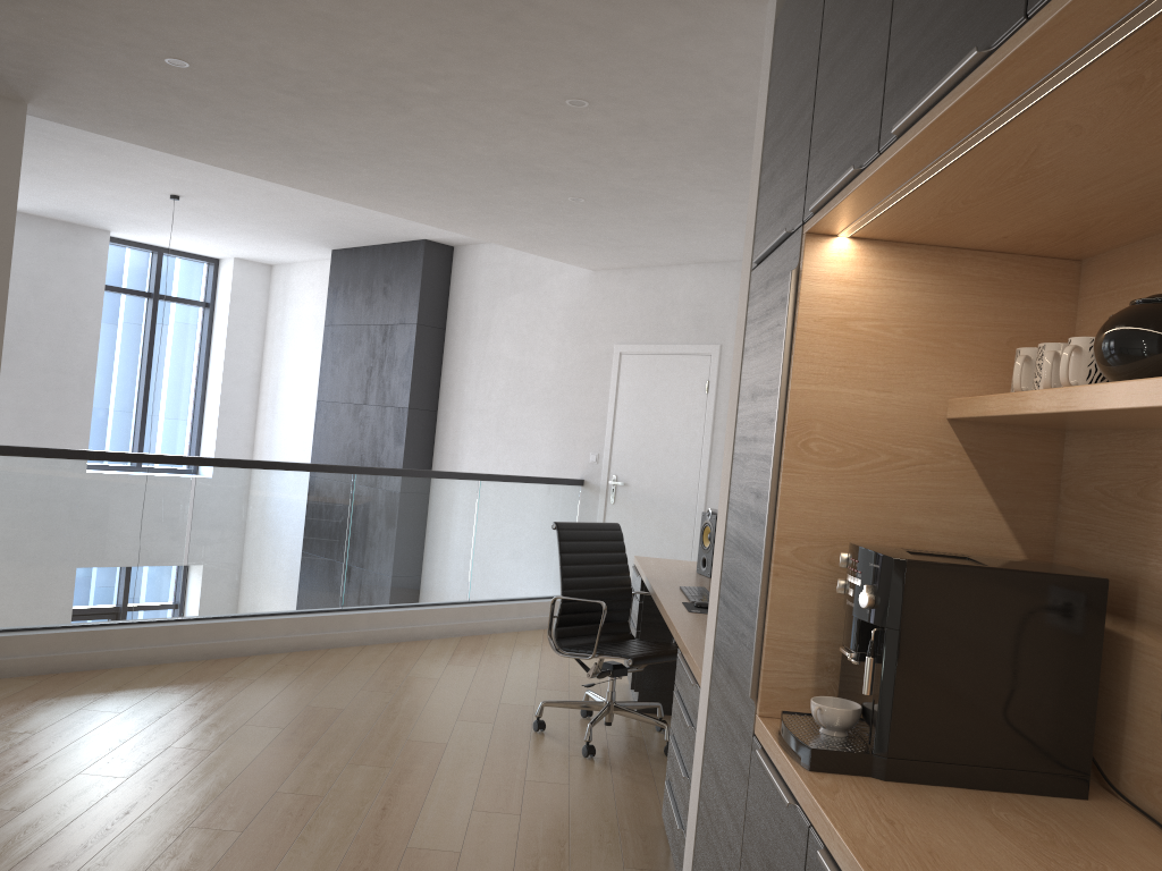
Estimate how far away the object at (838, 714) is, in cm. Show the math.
Edge pixels: (811, 713), (861, 713)
Physical size ≈ 9.5 cm
Apparent size = 861 − 811 = 50 px
Focal length ≈ 1010 px
Depth = focal length × physical size / apparent size = 1010 × 9.5 / 50 = 191.9 cm
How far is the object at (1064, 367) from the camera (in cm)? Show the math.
Edge pixels: (1011, 390), (1106, 378)
Physical size ≈ 18.1 cm
Apparent size = √((1106 − 1011)² + (390 − 378)²) = 96 px
Depth = focal length × physical size / apparent size = 1010 × 18.1 / 96 = 190.4 cm
